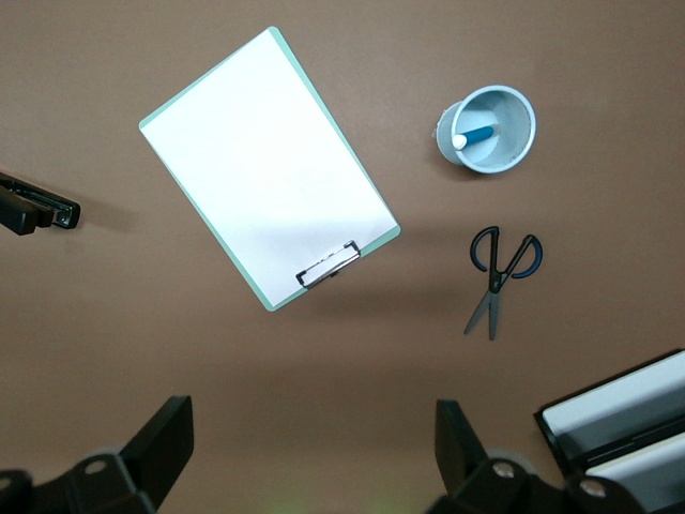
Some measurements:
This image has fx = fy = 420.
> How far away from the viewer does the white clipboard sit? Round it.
21 in, roughly.
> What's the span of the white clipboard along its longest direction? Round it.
Looks like 12 in.
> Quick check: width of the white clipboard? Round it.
Looks like 9 in.
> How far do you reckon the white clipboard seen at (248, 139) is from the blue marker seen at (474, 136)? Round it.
approx 11 in
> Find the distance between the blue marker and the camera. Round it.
Roughly 20 in from the viewpoint.
